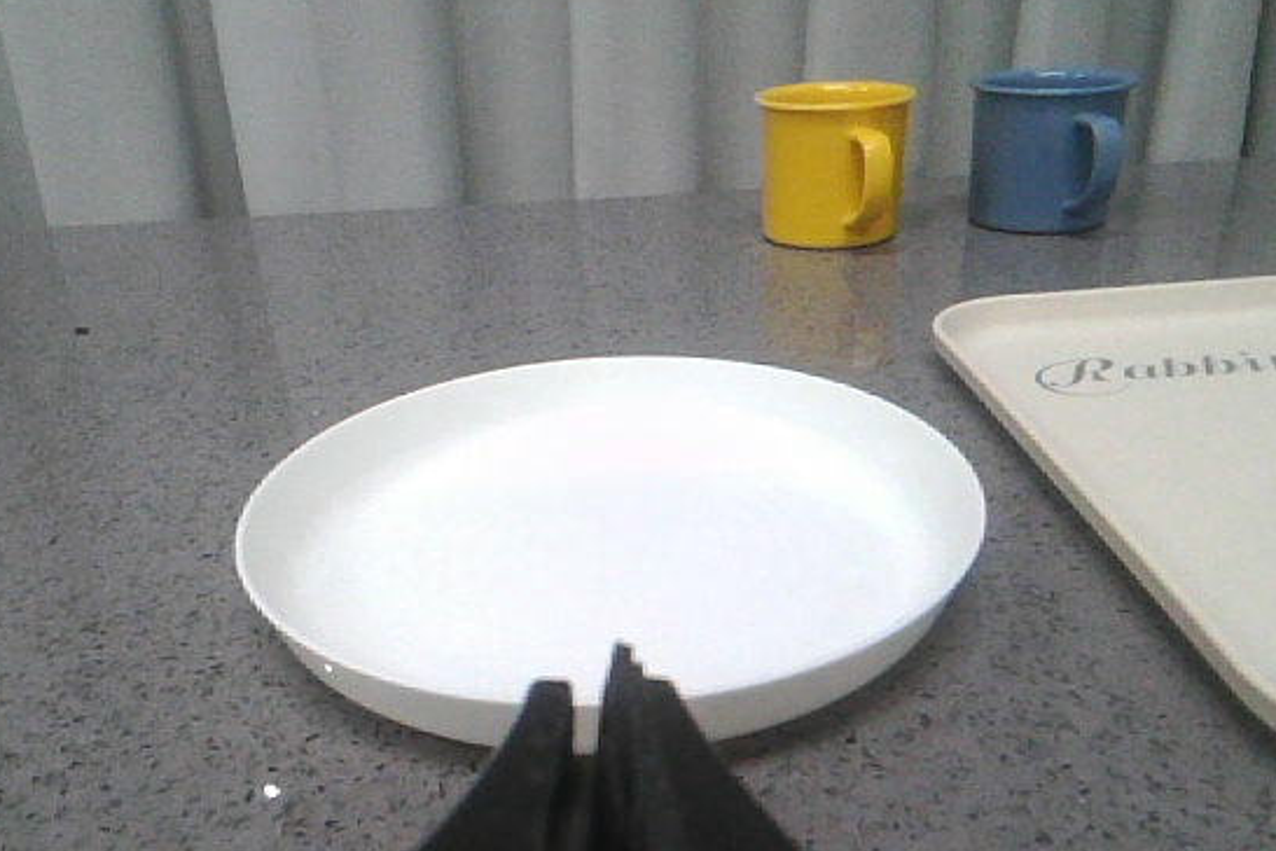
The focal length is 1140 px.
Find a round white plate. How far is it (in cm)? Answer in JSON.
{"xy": [606, 541], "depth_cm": 30.6}
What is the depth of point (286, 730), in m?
0.242
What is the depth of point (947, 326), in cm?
41.8
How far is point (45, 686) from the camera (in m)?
0.262
